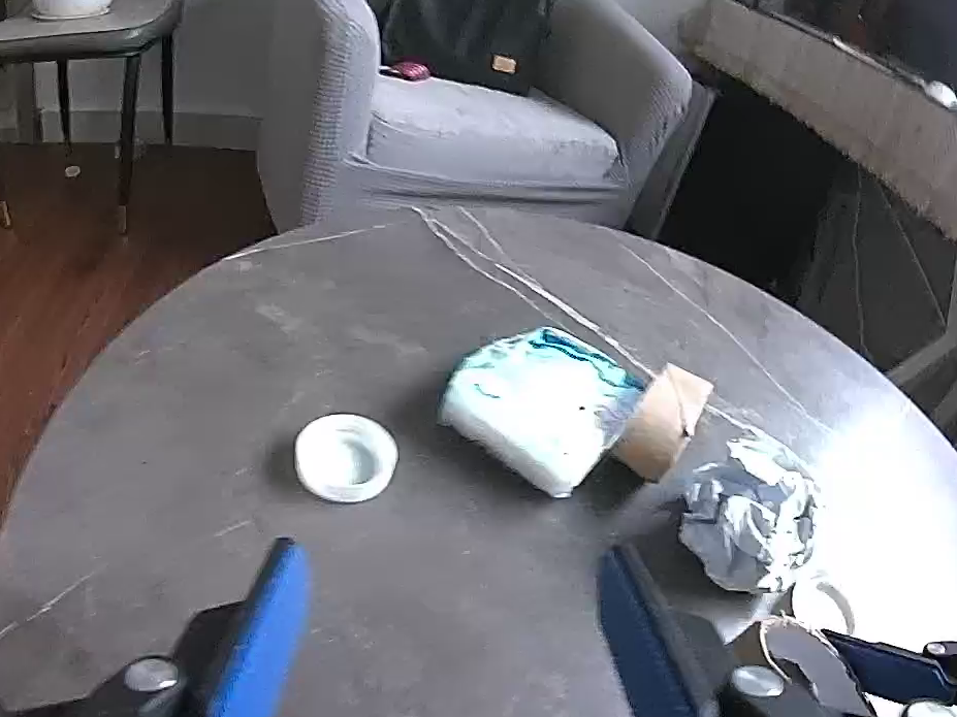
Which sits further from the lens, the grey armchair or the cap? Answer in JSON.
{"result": "grey armchair"}
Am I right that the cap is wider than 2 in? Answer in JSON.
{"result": false}
